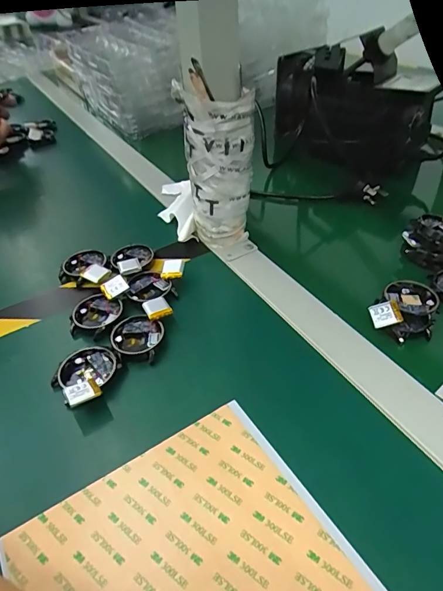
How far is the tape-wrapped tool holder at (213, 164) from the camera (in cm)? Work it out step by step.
Opposite edges: (199, 65), (199, 238)
True size ≈ 17.1 cm
Size in the image = 238 − 65 = 173 px
Focal length ≈ 410 px
Distance = focal length × true size / size in the image = 410 × 17.1 / 173 = 40.5 cm
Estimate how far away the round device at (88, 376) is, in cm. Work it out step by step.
Opposite edges: (62, 395), (115, 354)
True size ≈ 5.2 cm
Size in the image = √((115 − 62)² + (395 − 354)²) = 67 px
Distance = focal length × true size / size in the image = 410 × 5.2 / 67 = 31.8 cm
